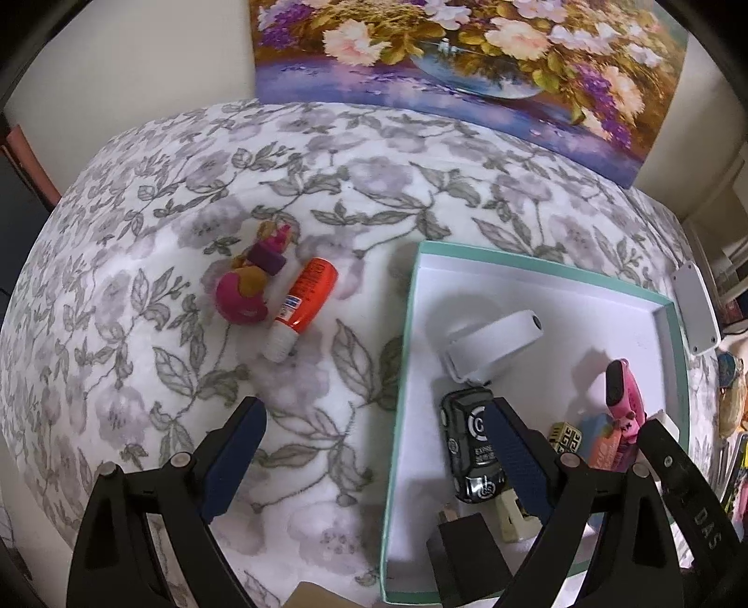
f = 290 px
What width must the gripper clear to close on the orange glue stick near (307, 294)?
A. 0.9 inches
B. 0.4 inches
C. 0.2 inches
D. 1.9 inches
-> A. 0.9 inches
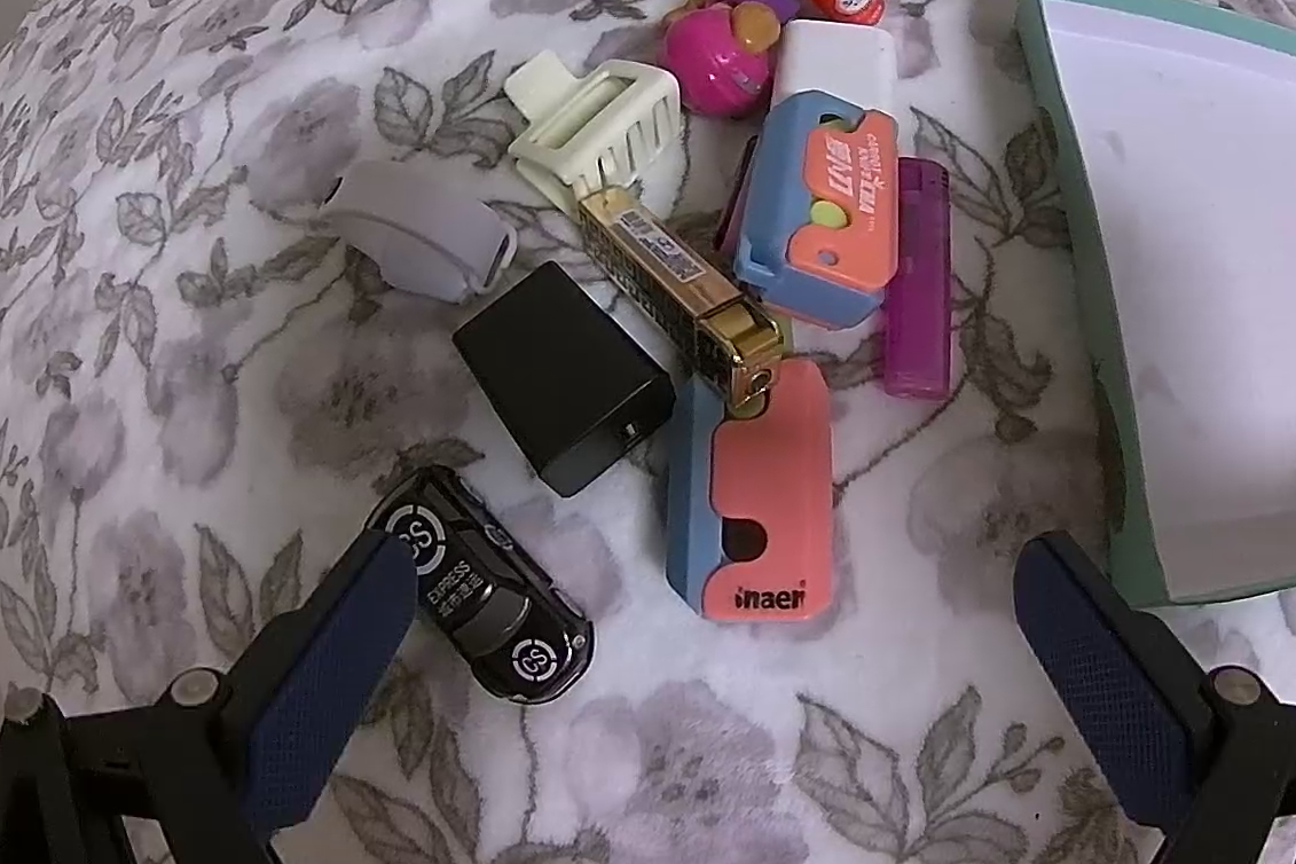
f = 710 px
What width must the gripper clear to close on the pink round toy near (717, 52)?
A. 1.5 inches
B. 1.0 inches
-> A. 1.5 inches
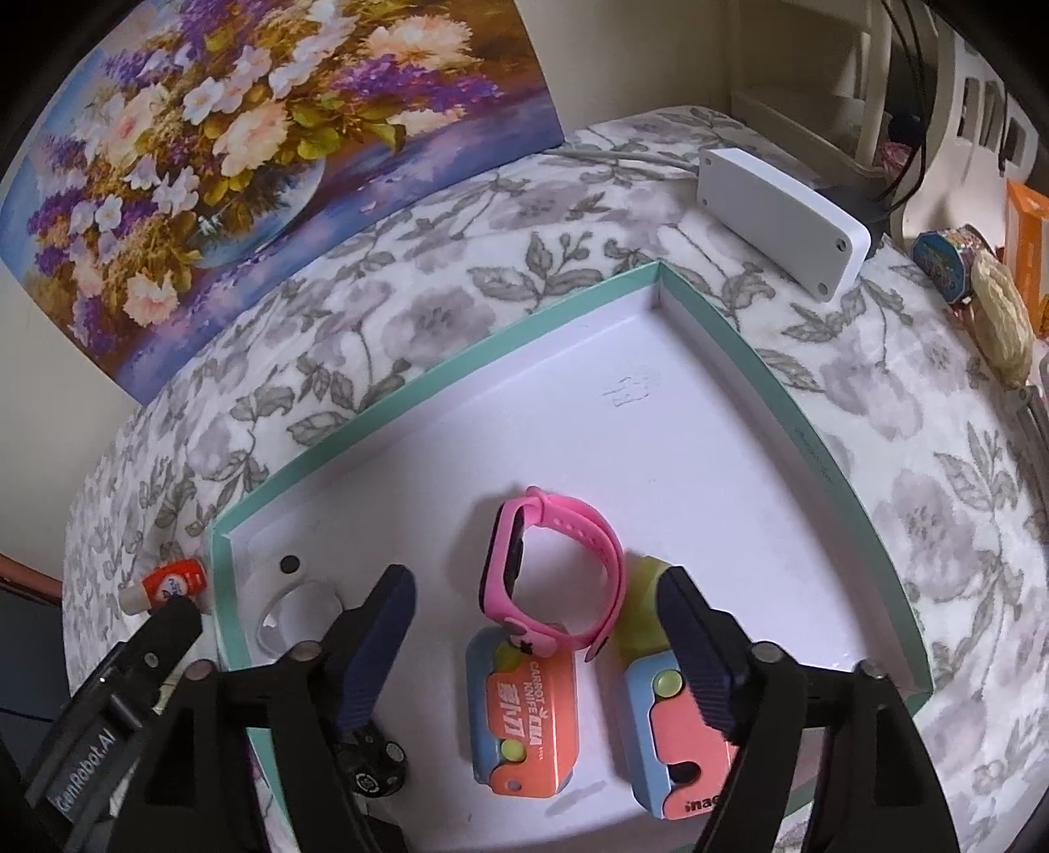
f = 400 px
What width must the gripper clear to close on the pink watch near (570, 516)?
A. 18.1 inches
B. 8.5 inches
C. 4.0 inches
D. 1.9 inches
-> D. 1.9 inches
